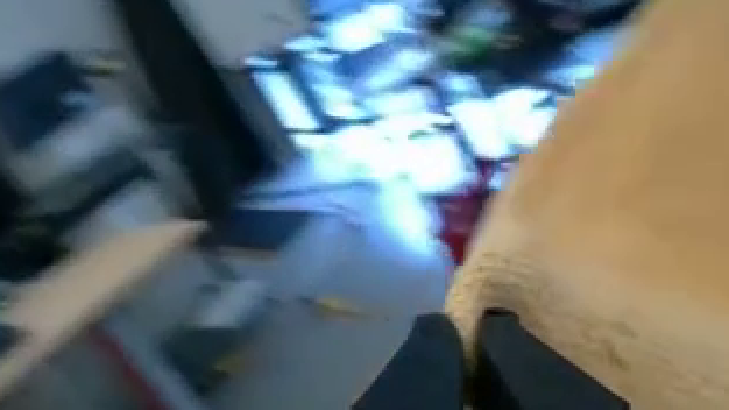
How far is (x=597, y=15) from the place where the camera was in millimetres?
2277

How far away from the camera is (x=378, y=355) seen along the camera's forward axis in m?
2.748

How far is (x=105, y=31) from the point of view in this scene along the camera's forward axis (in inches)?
152.32

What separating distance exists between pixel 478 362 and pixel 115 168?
133.27 inches

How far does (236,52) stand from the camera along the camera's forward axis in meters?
4.101

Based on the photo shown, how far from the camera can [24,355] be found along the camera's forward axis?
6.780 ft

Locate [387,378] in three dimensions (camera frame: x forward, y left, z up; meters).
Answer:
(0.083, -0.003, -0.019)

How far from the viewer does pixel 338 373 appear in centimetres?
275.5

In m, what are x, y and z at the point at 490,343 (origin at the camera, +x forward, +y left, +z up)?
(0.095, -0.016, -0.018)

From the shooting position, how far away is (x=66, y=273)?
2.629 metres

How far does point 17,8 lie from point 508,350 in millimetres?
3996

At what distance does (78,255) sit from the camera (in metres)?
2.913

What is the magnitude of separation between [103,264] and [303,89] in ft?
5.866

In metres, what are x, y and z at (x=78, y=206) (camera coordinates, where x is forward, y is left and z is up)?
(3.144, 1.172, -0.007)

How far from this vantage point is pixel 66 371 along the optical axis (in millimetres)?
3126
